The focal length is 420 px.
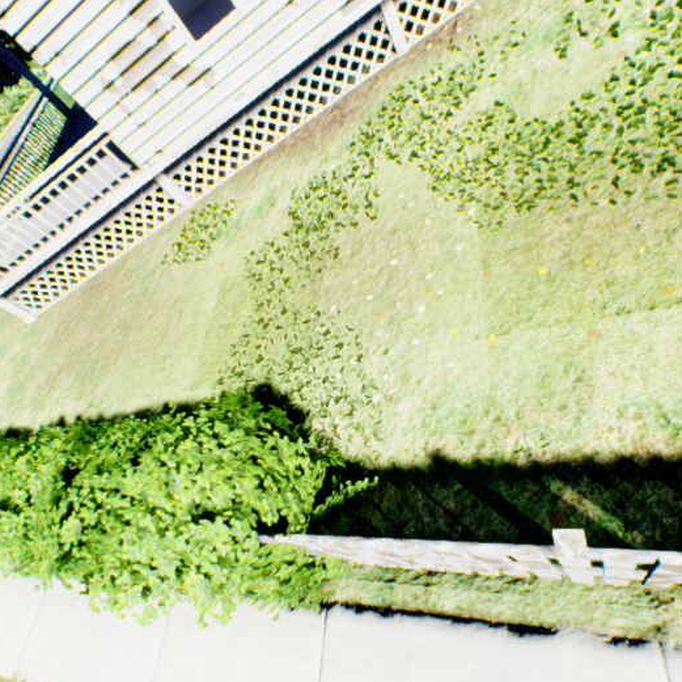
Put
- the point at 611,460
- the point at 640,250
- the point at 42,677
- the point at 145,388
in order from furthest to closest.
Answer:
the point at 145,388 → the point at 42,677 → the point at 640,250 → the point at 611,460

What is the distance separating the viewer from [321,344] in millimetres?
5029

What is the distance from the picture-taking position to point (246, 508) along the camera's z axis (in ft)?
8.16

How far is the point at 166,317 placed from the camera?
280 inches

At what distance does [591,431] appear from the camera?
320 cm

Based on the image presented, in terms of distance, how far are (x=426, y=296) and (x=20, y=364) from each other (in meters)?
9.31

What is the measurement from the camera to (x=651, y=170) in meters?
4.10

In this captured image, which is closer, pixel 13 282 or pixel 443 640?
pixel 443 640

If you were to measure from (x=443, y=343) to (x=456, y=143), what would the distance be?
3.11m

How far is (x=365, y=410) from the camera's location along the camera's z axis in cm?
424

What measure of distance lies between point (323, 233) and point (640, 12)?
15.1ft

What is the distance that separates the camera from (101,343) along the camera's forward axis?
7786mm

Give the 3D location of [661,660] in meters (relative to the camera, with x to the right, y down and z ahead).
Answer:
(1.82, 1.82, 2.32)

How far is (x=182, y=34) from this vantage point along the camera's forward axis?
686 cm

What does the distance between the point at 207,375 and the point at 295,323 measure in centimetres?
149

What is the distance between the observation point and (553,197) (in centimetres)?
452

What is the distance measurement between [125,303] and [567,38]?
8198 millimetres

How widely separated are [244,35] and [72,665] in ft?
29.3

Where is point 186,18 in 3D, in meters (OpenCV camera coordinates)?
(-5.18, -10.71, 14.57)

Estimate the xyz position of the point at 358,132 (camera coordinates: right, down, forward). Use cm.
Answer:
(27, -335, 702)

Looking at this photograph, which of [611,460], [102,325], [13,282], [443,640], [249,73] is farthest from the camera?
[13,282]

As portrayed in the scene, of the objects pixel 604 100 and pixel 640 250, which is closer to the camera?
pixel 640 250

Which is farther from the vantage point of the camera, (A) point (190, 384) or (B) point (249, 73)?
(B) point (249, 73)
